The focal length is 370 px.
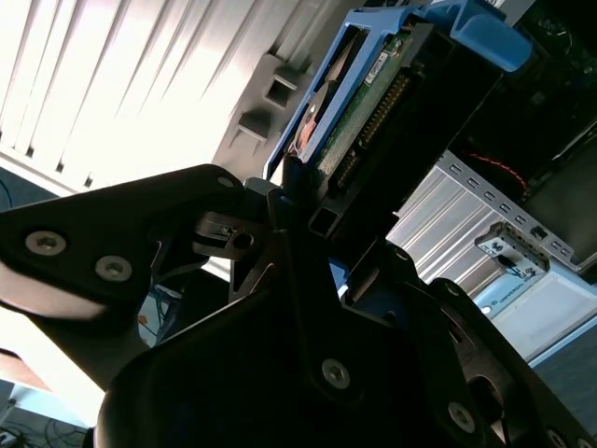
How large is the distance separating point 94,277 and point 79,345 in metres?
0.01

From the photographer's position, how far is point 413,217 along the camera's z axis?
0.54m

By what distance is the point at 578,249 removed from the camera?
1.282 ft

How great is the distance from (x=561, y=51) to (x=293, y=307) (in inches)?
18.99

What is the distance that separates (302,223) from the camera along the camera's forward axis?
11.1 centimetres

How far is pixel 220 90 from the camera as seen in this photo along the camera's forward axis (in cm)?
44.7

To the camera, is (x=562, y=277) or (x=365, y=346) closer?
(x=365, y=346)

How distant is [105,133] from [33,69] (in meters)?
0.10

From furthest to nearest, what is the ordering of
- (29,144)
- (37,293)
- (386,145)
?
(29,144) → (386,145) → (37,293)

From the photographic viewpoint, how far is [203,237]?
0.358 feet

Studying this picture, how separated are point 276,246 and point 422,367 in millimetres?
45

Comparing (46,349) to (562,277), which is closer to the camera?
(46,349)

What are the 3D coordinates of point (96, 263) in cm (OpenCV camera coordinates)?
(-4.0, 0.8, 7.2)

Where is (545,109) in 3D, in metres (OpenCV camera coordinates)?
(0.296, -0.135, 0.437)

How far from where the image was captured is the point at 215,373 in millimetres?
63

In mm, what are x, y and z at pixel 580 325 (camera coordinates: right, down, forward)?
(477, 174, 616)

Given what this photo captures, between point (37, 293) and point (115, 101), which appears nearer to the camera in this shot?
point (37, 293)

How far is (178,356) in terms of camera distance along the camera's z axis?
0.207ft

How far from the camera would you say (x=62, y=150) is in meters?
0.49

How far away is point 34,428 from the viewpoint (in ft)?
7.01

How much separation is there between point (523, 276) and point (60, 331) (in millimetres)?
482

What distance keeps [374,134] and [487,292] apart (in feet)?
1.76

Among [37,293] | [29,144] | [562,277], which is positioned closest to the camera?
[37,293]
